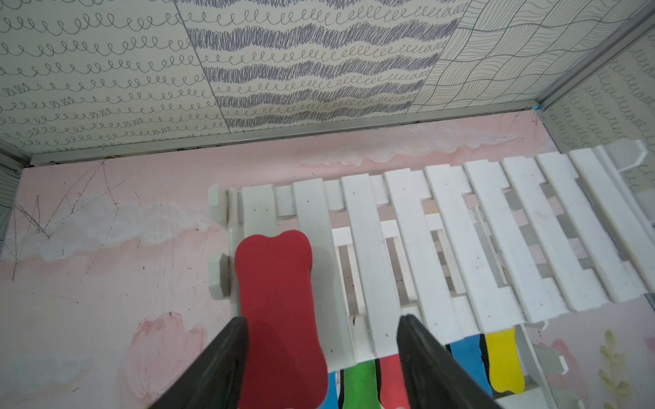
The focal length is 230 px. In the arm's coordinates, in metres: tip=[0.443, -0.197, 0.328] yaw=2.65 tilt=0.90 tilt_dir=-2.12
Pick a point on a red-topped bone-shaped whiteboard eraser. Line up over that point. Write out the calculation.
Red-topped bone-shaped whiteboard eraser: at (276, 300)
Spot straight below the gripper: (322, 328)
Error right in the picture ≈ -0.020 m
Error up in the picture ≈ 0.010 m
Picture right, in the arm's axes = (cos(yaw), sin(yaw)) = (cos(2.65), sin(2.65)) = (-0.882, 0.472)
Picture up, in the arm's axes = (-sin(yaw), cos(yaw)) = (-0.472, -0.882)
Move = error right × picture right + error up × picture up = -0.020 × (-0.882, 0.472) + 0.010 × (-0.472, -0.882) = (0.013, -0.018) m
New position = tip + move = (0.443, -0.197) + (0.013, -0.018) = (0.456, -0.215) m
Length of the move = √(0.013² + (-0.018)²) = 0.022 m
Lined up before the move (within 0.02 m)? 0.022 ≥ 0.02, so no
